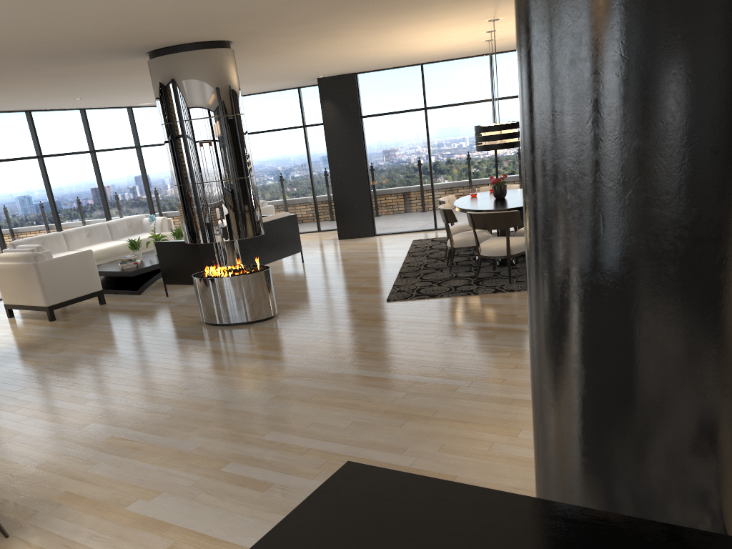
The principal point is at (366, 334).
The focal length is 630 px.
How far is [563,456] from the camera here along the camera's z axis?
2174mm

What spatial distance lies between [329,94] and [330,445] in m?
8.29

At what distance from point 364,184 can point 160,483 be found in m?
8.24

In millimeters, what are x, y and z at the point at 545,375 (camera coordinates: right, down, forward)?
(609, 138, 2138)

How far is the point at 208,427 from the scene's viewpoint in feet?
14.0

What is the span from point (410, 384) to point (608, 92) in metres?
3.00

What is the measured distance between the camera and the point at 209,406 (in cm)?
462

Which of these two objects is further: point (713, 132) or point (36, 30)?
point (36, 30)

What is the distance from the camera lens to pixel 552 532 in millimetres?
1076

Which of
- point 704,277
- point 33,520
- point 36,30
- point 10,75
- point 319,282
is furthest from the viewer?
point 319,282

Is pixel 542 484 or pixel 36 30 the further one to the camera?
pixel 36 30

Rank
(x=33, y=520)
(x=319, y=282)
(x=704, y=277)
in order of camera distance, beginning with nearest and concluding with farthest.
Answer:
(x=704, y=277)
(x=33, y=520)
(x=319, y=282)

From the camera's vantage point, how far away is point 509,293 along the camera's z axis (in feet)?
21.6

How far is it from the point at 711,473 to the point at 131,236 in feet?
34.7

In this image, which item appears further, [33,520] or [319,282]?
[319,282]

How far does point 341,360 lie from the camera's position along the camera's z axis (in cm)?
522

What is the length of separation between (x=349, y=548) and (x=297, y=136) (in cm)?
1194

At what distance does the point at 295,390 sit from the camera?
15.5 ft

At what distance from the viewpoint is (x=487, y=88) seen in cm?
1028

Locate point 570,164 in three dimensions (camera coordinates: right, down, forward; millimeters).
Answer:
(599, -500, 1852)

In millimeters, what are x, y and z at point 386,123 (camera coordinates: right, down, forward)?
(346, -3596, 10720)

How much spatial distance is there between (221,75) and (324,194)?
6557mm

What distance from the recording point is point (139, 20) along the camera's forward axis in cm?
463
